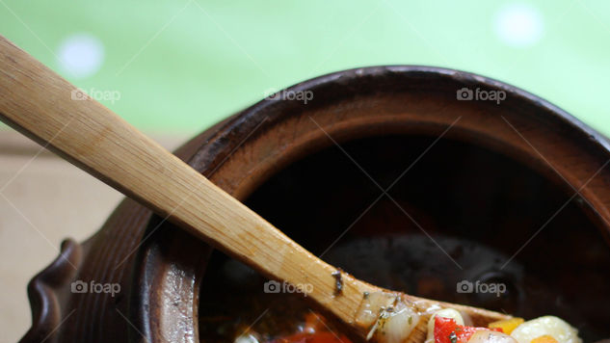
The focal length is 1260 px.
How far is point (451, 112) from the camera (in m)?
0.293
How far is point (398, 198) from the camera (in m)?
0.332
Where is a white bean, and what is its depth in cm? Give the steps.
Position in the image: (547, 330)
Edges: (514, 329), (580, 338)
Span in pixels = sqrt((580 - 514)**2 + (338 - 329)**2) = 67 px
Actual span ~ 1.6 cm
Distance = focal length * actual span / span in pixels = 1260 * 1.6 / 67 = 30.1 cm
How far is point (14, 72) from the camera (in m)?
0.254
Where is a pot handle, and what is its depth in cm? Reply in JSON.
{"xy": [43, 341], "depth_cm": 29.9}
